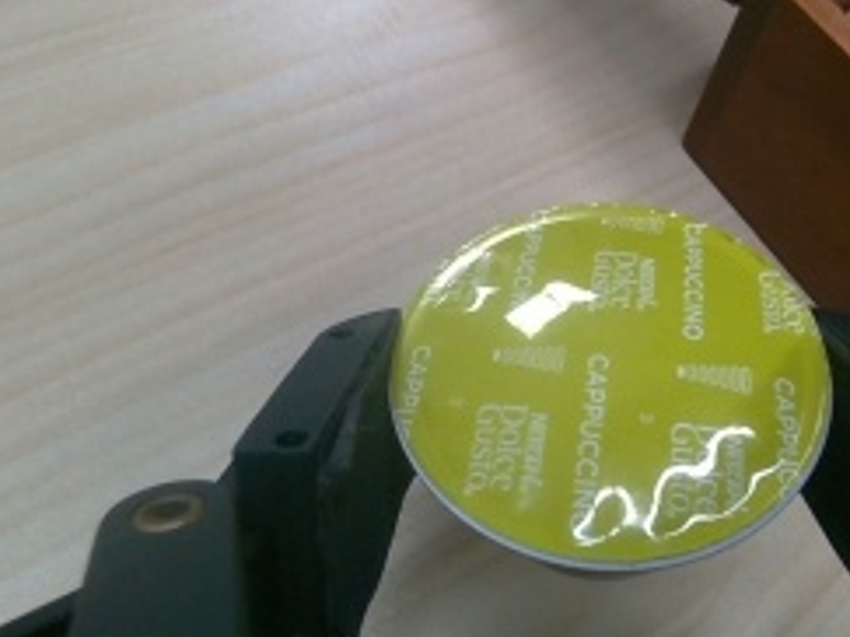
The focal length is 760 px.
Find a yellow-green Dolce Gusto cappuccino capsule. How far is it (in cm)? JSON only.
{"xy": [613, 383], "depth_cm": 8.7}
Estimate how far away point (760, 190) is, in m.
0.166
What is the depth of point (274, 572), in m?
0.071
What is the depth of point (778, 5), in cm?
13.9
